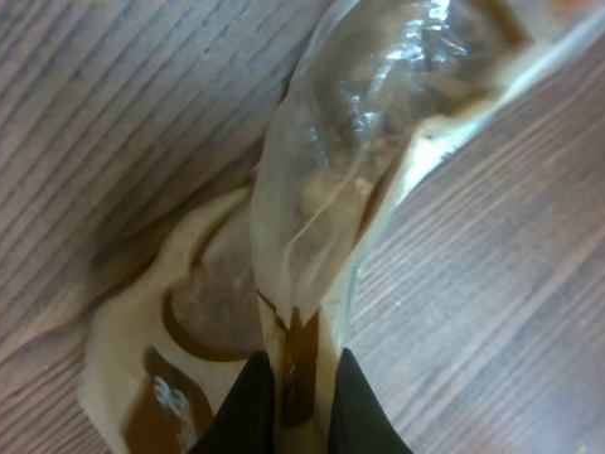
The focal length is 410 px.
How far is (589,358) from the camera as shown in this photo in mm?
244

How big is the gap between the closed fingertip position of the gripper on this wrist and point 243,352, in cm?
11.0

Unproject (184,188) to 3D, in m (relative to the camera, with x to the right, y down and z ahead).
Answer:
(-0.051, -0.017, 0.175)

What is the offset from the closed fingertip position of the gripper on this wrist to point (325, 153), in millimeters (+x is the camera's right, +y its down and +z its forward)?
(13, -65, 81)

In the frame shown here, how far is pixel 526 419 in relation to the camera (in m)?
0.248

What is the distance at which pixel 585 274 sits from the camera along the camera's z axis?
0.227 m

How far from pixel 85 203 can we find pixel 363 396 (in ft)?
0.486

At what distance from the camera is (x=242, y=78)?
0.168m

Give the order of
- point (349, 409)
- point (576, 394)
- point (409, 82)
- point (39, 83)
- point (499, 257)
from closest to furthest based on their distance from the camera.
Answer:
point (349, 409) → point (39, 83) → point (409, 82) → point (499, 257) → point (576, 394)

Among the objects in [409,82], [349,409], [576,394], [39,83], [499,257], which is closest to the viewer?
[349,409]

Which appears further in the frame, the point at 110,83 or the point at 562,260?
the point at 562,260

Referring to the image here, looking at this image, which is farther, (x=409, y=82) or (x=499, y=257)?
(x=499, y=257)

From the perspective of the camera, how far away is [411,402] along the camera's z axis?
22.9cm

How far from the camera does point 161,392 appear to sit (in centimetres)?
19.5

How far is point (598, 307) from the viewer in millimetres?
235

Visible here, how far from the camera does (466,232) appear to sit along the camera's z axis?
206 millimetres

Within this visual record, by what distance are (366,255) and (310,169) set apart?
0.052m

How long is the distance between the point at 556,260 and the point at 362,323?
4.34 inches

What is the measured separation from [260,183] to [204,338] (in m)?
0.079

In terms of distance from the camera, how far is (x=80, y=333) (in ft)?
0.603

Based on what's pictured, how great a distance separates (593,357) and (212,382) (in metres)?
0.221

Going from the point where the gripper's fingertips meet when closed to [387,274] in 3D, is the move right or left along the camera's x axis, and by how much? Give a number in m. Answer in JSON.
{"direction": "right", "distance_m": 0.045}

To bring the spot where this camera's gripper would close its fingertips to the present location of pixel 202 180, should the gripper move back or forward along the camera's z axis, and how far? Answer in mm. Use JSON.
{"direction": "forward", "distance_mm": 80}

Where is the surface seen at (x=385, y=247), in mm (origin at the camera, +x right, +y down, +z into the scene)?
(40, 10, 200)

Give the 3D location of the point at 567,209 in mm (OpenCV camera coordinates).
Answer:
(137, -9, 213)

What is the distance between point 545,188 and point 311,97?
0.128 meters

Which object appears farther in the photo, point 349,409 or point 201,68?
point 201,68
